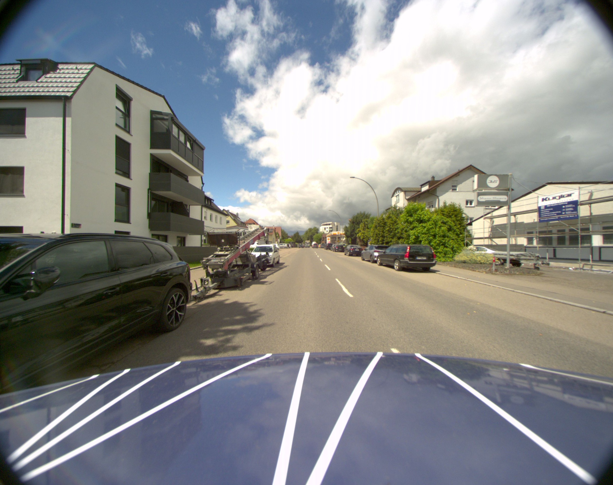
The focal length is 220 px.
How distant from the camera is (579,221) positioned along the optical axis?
591 inches

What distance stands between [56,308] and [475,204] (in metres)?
14.8

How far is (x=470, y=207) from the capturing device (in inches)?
1324

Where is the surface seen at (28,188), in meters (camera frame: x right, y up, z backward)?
(-13.03, 2.60, -10.03)

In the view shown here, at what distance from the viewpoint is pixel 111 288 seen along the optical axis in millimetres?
2662

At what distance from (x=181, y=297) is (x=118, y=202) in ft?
50.9

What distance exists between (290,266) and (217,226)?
27852 mm

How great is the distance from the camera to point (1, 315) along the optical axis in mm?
1716

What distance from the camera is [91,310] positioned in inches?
95.2

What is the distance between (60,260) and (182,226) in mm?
16078

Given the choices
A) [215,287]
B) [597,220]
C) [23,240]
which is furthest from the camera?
[597,220]

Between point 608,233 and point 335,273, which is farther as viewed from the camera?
point 608,233

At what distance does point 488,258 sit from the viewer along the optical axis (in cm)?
1317

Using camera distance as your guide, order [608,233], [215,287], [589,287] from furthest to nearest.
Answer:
[608,233], [589,287], [215,287]

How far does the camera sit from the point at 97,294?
100 inches

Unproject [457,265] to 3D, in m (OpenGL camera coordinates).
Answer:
(9.41, -1.31, -13.53)

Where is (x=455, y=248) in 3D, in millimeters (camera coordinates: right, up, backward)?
(10777, -273, -15745)

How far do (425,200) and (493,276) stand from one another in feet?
101

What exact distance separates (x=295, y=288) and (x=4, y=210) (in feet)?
46.3

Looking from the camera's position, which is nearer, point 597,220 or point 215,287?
point 215,287

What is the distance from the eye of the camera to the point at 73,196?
1022 centimetres

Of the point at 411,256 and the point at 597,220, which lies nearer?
the point at 411,256

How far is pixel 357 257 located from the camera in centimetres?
2440
